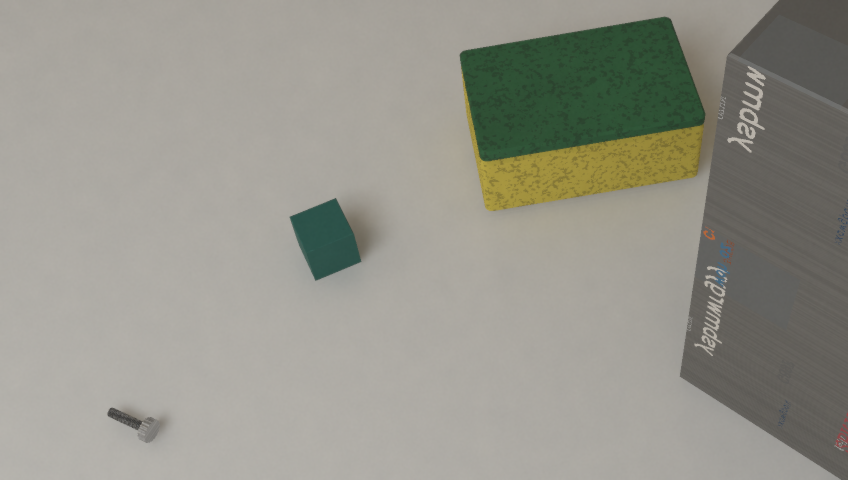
Q1. From this vantage point, how far off is the sponge at pixel <582, 113>?
A1. 475 mm

Q2. Depth reading at the bolt at pixel <143, 427>?
A2. 448 mm

Q3. Estimate how far from the lens pixel <643, 351> is.
A3. 454 mm

